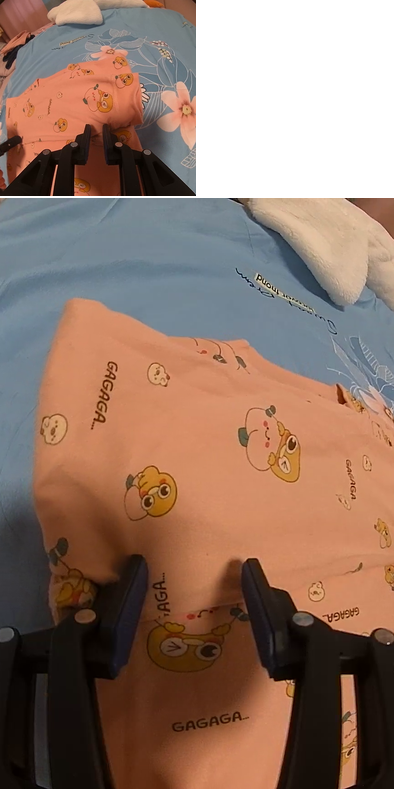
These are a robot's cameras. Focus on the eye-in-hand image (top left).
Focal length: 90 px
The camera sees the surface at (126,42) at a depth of 20.6cm.
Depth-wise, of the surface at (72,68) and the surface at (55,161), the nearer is the surface at (55,161).
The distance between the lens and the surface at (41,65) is 28.2cm.
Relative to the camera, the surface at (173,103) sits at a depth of 10.4cm.
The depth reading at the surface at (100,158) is 9.7cm.
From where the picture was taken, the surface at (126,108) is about 11.0cm away.
